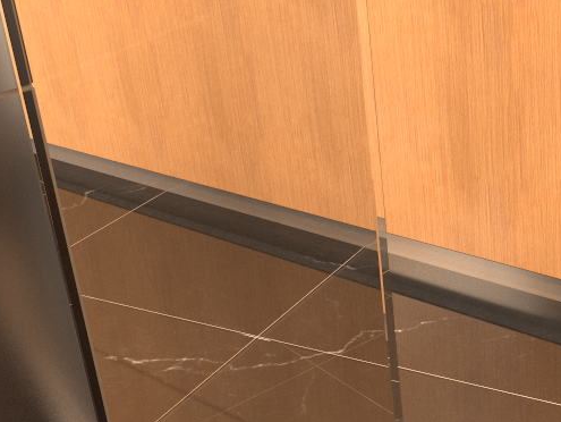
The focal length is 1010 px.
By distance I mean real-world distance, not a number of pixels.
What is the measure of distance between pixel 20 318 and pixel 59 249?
0.16 meters

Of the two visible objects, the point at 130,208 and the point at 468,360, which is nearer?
the point at 130,208

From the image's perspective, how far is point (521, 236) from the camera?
2.74m

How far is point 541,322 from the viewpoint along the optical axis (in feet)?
8.87

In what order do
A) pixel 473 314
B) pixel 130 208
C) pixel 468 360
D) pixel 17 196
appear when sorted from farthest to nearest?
pixel 473 314
pixel 468 360
pixel 17 196
pixel 130 208

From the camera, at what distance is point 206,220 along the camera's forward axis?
64.4 inches

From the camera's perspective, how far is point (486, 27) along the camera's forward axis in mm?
2579

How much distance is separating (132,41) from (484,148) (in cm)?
137

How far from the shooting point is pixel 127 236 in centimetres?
183

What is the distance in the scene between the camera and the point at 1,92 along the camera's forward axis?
6.26ft

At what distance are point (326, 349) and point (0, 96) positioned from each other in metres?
0.82

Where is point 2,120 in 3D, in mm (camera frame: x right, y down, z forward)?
(-525, -170, 1917)

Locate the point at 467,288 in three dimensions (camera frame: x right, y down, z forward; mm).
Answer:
(548, 228, 2929)

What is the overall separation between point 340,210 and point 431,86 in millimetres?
1459

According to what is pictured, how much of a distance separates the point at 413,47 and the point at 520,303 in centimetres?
78

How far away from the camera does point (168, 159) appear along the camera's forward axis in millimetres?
1648

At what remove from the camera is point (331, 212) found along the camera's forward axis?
1.41 meters

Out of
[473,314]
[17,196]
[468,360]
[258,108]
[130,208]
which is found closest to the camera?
[258,108]

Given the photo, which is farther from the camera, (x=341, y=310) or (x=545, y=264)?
(x=545, y=264)

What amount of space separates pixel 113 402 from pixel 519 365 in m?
1.04

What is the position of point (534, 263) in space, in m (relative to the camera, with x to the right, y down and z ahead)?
(0.70, 0.14, 2.74)

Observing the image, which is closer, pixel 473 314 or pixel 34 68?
pixel 34 68

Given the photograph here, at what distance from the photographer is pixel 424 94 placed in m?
2.80
